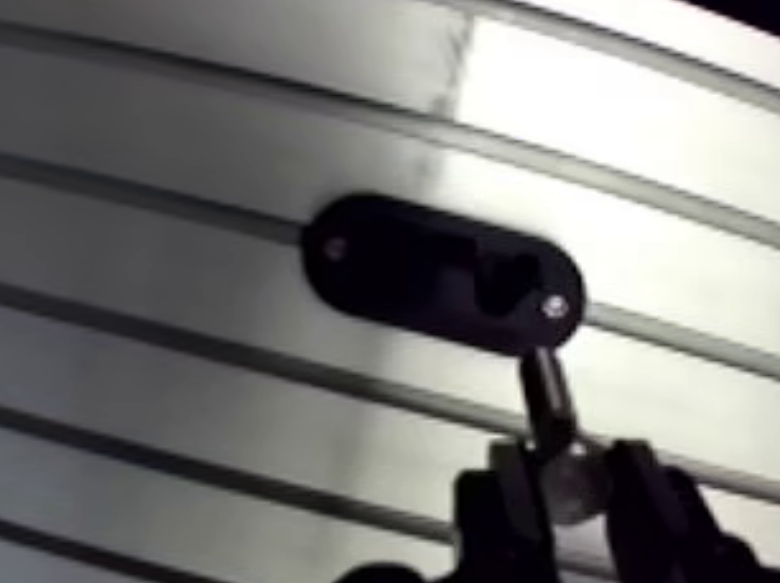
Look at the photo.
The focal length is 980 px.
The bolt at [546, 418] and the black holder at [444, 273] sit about 16 cm from each other.
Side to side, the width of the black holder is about 4 cm.
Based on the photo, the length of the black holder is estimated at 11 cm.
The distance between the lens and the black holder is 34 cm.
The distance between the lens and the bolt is 19 cm.
